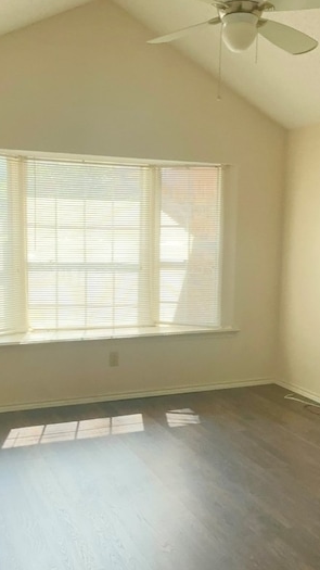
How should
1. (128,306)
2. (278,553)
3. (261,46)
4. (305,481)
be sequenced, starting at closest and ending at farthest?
(278,553), (305,481), (261,46), (128,306)

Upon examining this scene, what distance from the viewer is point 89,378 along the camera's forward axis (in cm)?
448

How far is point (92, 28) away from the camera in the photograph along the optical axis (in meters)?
4.24

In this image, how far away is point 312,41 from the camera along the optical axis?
7.86 ft

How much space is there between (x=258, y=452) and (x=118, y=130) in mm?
2662

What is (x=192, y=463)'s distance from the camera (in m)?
3.36

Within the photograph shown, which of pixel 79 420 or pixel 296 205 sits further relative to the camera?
pixel 296 205

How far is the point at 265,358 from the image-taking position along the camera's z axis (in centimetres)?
520

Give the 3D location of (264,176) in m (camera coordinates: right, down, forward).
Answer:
(0.95, -0.99, 5.01)

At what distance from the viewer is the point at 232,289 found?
4.99m

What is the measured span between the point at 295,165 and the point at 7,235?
2624 mm

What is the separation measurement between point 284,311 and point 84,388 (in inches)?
78.9

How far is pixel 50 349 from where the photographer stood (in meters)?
4.31

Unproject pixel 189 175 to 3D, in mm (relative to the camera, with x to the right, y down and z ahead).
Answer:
(254, -963, 4822)

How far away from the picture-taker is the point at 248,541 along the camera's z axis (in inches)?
98.7

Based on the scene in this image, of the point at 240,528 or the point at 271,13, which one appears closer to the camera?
the point at 240,528

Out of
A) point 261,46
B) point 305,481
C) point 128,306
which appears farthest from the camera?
point 128,306

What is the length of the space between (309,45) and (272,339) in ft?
10.6

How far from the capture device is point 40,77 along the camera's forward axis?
409 centimetres

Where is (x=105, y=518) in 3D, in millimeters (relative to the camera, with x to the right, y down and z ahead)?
(-277, 1186, 2692)

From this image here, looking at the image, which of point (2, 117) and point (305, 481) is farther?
point (2, 117)

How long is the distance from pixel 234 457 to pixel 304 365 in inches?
65.6

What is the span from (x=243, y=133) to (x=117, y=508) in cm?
342
